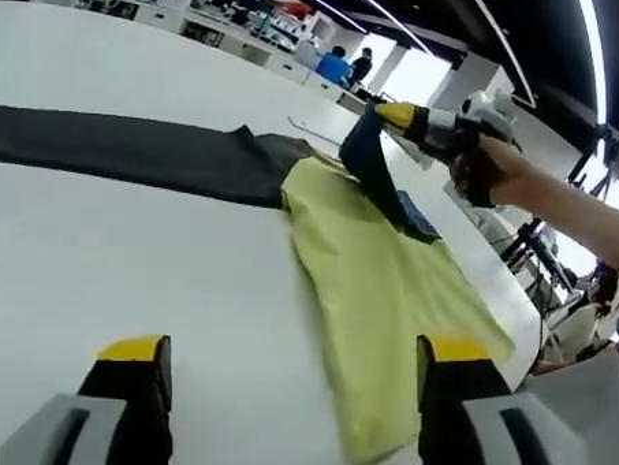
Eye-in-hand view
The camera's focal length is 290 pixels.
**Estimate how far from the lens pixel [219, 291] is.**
Its depth is about 173 millimeters.

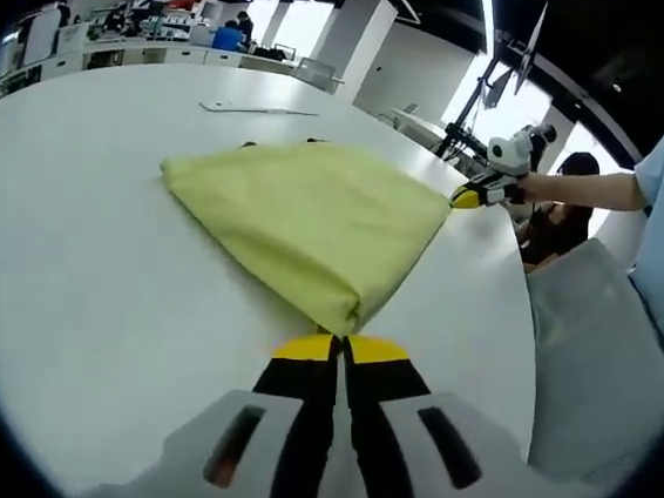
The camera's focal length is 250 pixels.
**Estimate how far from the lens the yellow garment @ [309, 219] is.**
Its depth is about 199 millimeters.

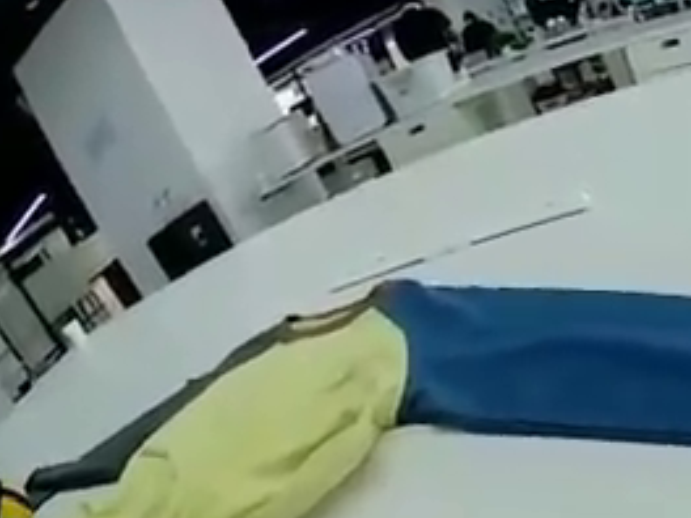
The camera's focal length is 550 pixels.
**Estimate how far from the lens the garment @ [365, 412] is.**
Its depth is about 310 millimeters.

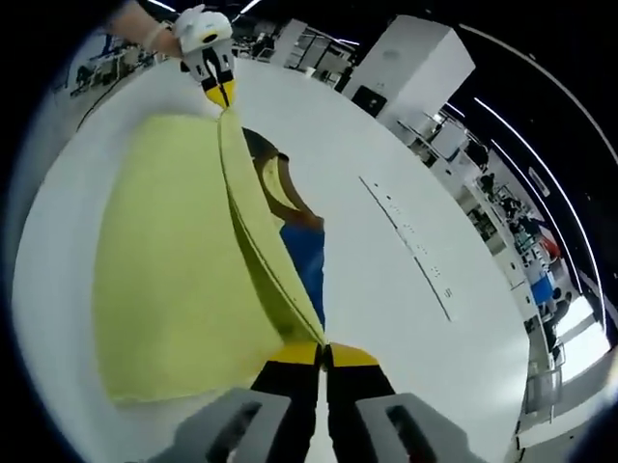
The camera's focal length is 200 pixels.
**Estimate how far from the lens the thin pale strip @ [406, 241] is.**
Its depth is about 290 millimeters.

